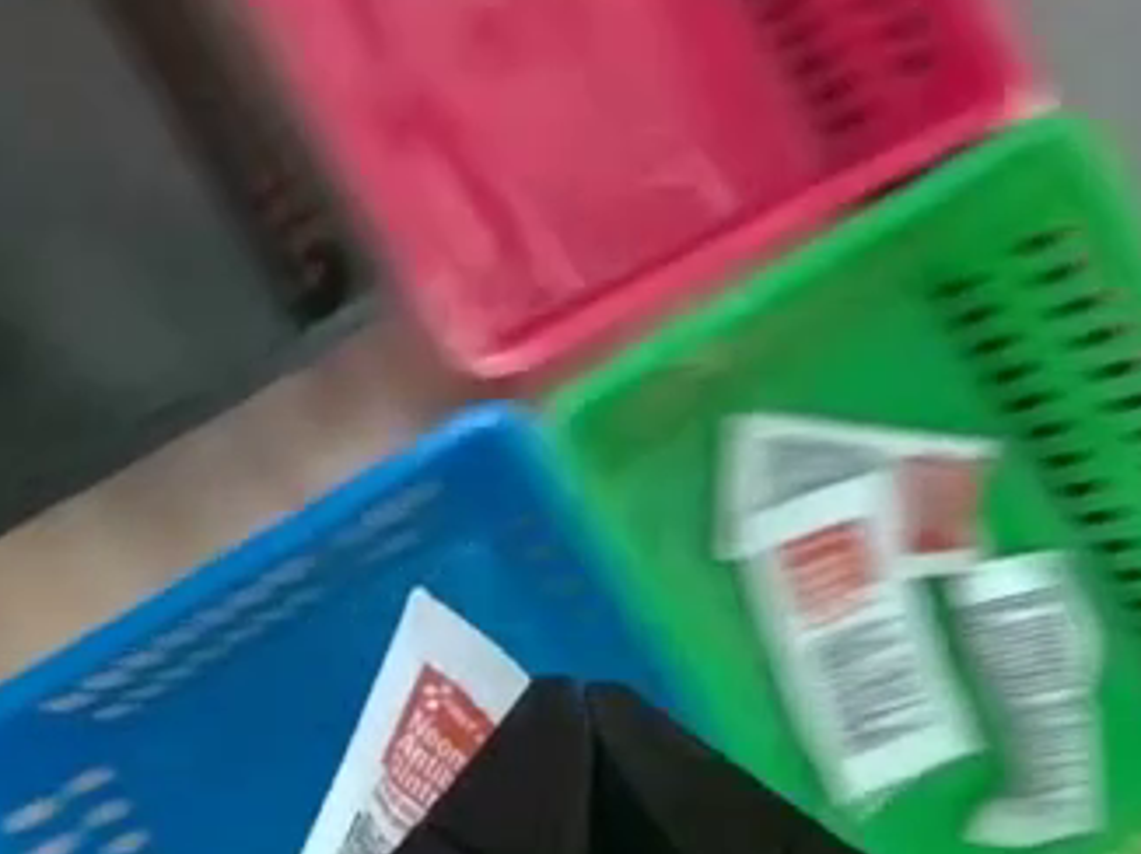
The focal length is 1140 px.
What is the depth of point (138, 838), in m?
0.23
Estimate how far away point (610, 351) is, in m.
0.21
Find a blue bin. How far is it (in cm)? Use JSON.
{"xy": [134, 771], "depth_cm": 23.0}
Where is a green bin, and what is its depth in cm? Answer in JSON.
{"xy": [988, 313], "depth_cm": 23.3}
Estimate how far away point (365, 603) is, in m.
0.24
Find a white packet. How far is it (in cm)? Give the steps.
Pixel: (866, 677)
Edge pixels: (807, 497), (901, 783)
Span in the image = sqrt((901 - 807)**2 + (783 - 497)**2) = 301 px
Physical span ~ 6.3 cm
Depth = focal length * physical span / span in the image = 1140 * 6.3 / 301 = 23.9 cm
